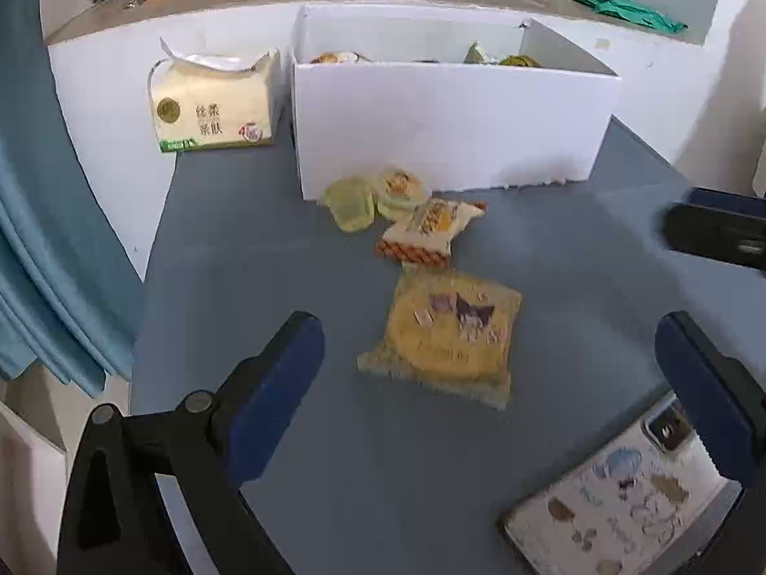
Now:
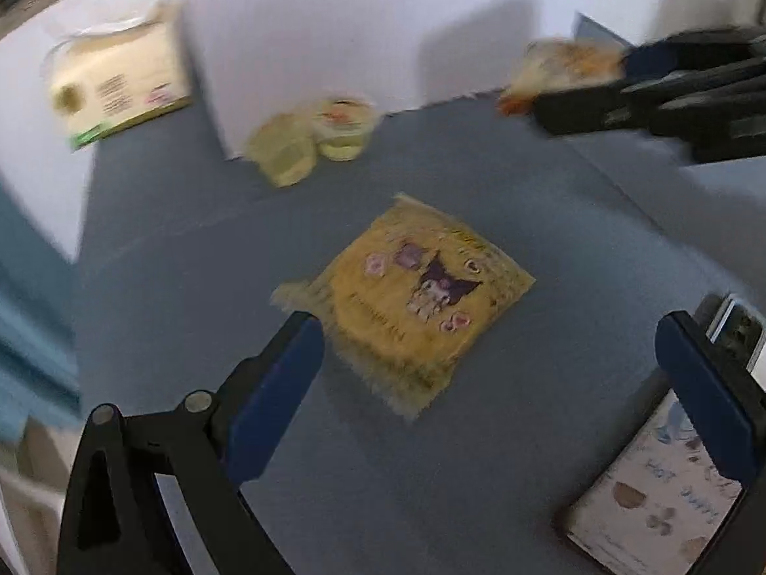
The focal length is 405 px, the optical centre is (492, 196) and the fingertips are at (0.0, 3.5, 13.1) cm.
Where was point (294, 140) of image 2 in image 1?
[360, 198]
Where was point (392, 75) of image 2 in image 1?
[445, 161]
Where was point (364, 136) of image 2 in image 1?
[414, 207]
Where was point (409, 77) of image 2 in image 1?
[458, 164]
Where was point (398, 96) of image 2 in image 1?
[447, 178]
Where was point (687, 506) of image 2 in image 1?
[609, 531]
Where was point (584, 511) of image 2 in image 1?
[522, 513]
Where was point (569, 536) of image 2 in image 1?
[506, 529]
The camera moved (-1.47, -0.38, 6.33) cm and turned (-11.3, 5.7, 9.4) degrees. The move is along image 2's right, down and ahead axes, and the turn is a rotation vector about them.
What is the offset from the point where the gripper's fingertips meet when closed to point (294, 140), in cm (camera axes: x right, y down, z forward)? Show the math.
Match in image 1: (360, 198)
Lens distortion: too large to triangulate
Depth ≈ 21.1 cm
Right of the camera ≈ -11.4 cm
Down from the camera ≈ -3.2 cm
From the fingertips = (right, down, depth) - fingertips = (-11.4, -3.2, 21.1) - (0.0, 3.5, 13.1) = (-11.4, -6.7, 8.0) cm
Between the fingers? no
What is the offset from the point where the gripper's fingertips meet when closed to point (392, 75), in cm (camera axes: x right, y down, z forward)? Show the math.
Match in image 1: (445, 161)
Lens distortion: too large to triangulate
Depth ≈ 25.4 cm
Right of the camera ≈ -6.6 cm
Down from the camera ≈ -8.0 cm
From the fingertips = (right, down, depth) - fingertips = (-6.6, -8.0, 25.4) - (0.0, 3.5, 13.1) = (-6.6, -11.5, 12.3) cm
Between the fingers? no
